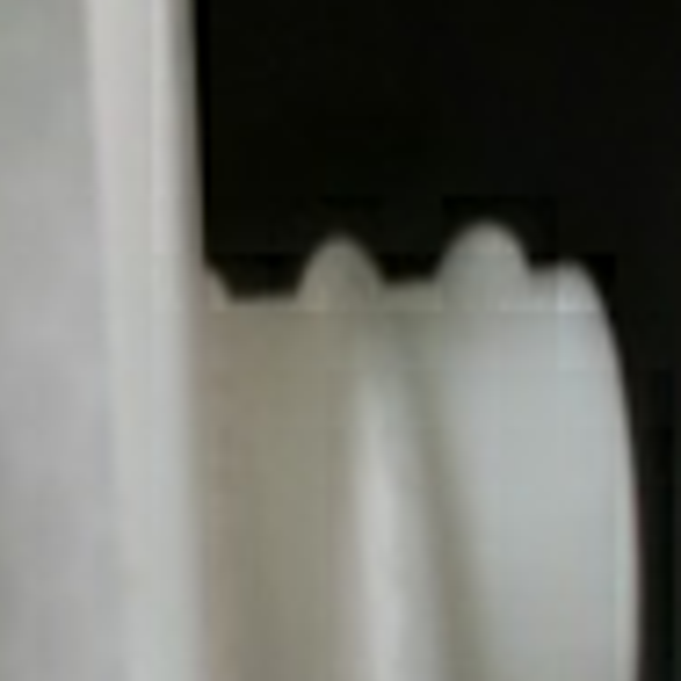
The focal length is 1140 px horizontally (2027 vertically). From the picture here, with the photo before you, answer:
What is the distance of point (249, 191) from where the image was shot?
10.0 centimetres

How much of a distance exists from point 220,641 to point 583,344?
0.082 feet

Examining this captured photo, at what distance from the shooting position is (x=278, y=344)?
71 millimetres

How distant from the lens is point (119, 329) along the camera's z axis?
0.057m

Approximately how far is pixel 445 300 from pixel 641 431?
0.137ft

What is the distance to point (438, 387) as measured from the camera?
7.0cm

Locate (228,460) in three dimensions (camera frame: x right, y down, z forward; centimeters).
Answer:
(-0.7, 0.4, 6.9)

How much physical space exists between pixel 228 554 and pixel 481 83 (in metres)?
0.043

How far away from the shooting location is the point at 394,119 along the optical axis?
10.1 cm

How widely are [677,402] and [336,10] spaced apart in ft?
0.125

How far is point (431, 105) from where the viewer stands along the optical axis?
10.1cm

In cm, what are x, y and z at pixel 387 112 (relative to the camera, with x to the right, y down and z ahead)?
(0.4, -1.1, 10.1)

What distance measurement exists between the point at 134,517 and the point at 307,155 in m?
0.045

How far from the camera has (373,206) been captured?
0.333 feet

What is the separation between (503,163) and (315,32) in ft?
0.059

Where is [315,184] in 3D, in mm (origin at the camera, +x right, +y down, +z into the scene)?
(-2, -8, 101)

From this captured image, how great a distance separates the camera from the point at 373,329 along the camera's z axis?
0.070 m

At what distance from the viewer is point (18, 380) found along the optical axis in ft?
0.324
